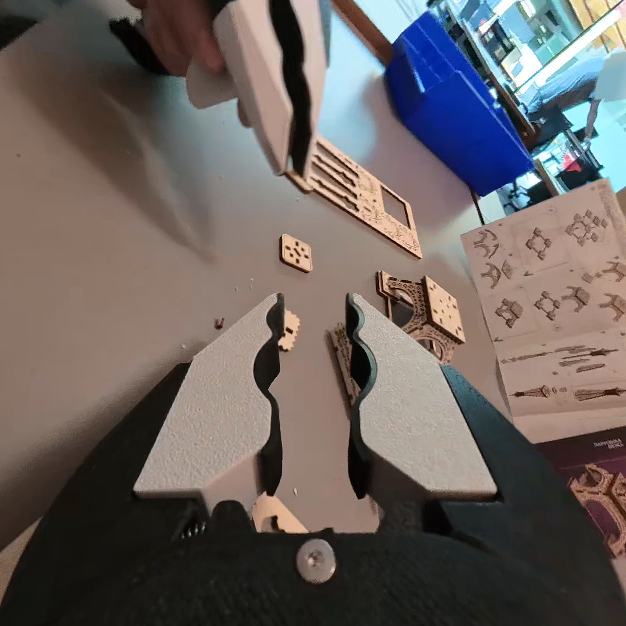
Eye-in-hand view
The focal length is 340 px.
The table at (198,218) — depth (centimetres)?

approx. 20.7 centimetres

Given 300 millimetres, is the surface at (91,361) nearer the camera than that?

yes

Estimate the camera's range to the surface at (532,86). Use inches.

approx. 182.4 inches

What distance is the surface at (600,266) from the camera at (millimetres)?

approx. 388 millimetres

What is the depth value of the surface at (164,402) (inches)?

approx. 3.2 inches

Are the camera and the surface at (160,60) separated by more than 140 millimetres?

yes

